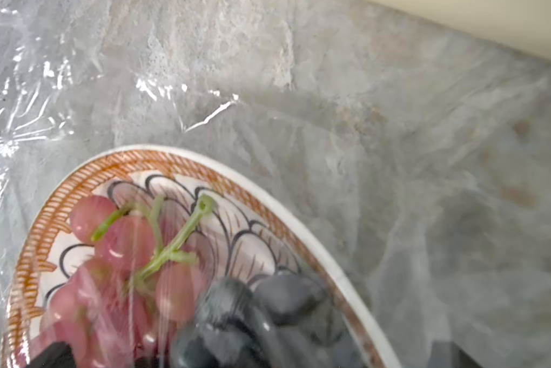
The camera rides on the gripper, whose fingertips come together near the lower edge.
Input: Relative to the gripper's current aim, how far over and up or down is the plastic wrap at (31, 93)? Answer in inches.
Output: Move 6.3 in to the left and 0.4 in up.
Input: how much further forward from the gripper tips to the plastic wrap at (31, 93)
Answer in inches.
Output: 7.1 in ahead.
